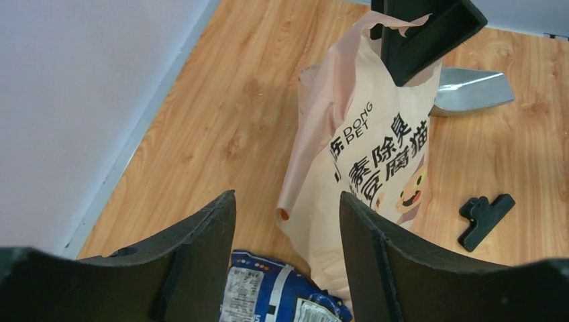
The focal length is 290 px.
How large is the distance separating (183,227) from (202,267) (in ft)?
0.05

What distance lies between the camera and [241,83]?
19.91 inches

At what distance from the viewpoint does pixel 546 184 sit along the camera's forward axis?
0.41 m

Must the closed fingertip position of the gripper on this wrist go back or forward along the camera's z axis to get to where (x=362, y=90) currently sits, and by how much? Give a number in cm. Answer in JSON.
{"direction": "forward", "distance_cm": 4.1}

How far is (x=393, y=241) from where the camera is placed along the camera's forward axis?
8.6 cm

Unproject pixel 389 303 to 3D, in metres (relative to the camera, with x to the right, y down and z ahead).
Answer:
(0.026, 0.036, 0.075)

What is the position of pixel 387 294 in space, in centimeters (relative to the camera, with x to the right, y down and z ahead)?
(2.6, 3.5, 7.7)

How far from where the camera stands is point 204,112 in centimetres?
48.8

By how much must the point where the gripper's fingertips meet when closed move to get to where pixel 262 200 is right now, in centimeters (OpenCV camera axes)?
(-3.8, 3.6, 27.5)

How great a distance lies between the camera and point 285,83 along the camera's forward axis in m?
0.50

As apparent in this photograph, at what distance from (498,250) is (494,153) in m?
0.14

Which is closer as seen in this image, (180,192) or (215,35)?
(180,192)

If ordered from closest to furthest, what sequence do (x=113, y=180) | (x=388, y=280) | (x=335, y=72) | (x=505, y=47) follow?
(x=388, y=280)
(x=335, y=72)
(x=113, y=180)
(x=505, y=47)

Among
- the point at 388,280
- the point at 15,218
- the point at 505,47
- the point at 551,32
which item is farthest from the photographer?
the point at 551,32

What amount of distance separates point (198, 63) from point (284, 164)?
0.845 feet

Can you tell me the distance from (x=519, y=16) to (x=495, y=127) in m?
0.27

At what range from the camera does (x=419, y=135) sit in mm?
246

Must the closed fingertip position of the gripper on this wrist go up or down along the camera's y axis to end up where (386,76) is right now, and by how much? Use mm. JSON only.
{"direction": "up", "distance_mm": 81}

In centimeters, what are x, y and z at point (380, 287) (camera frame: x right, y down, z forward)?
(2.6, 3.5, 8.2)

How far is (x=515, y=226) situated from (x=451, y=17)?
0.34 meters

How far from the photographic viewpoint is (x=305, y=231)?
6.89 inches

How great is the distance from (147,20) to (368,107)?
1.410 feet

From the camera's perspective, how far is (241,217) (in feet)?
1.37

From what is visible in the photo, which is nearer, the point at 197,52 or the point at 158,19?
the point at 158,19

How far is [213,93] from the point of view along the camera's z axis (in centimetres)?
50.1

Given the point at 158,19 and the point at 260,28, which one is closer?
the point at 158,19

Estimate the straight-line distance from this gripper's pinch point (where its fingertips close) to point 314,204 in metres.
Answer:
0.03
